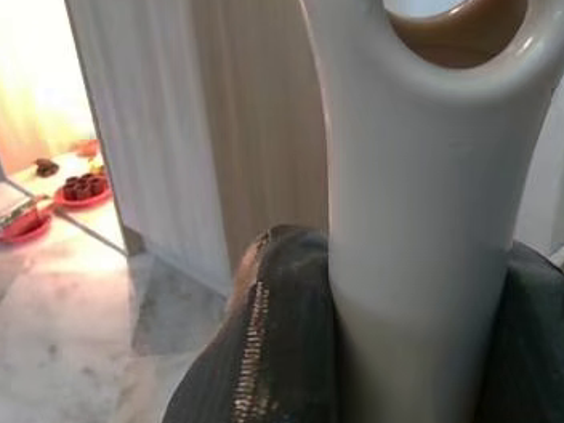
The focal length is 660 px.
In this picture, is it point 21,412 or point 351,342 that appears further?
point 21,412

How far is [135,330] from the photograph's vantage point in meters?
1.242

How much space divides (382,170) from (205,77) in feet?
3.174

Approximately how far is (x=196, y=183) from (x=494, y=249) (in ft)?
3.566

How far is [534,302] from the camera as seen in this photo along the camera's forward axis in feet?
0.222

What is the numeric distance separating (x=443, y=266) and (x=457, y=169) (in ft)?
0.035

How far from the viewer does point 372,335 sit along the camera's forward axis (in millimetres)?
73

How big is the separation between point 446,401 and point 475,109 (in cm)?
3.7

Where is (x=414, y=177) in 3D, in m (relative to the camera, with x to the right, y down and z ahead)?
(0.013, -0.003, 0.063)

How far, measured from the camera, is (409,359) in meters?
0.073

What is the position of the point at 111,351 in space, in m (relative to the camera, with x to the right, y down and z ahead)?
(-0.301, 0.249, 1.198)

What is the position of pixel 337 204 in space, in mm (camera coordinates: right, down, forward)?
(6, -1, 71)

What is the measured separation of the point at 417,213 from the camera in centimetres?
6.4

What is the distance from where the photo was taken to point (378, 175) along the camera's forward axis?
0.210 feet

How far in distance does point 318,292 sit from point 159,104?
1082 mm

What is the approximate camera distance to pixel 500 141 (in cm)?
6.2

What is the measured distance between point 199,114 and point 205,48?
0.107 m

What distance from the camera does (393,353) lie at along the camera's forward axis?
0.073 m

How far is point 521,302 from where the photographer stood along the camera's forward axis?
2.70 inches

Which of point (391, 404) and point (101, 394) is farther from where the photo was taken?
point (101, 394)
